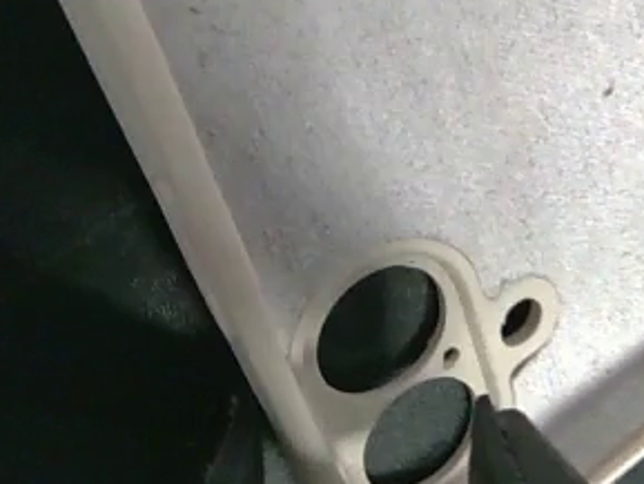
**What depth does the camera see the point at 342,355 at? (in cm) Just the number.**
10.2

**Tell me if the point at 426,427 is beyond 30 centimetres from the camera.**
no

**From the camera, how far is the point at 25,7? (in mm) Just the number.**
73

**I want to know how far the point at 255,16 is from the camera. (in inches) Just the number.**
3.2

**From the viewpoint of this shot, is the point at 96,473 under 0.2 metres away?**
yes

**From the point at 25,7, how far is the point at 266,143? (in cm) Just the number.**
2.6

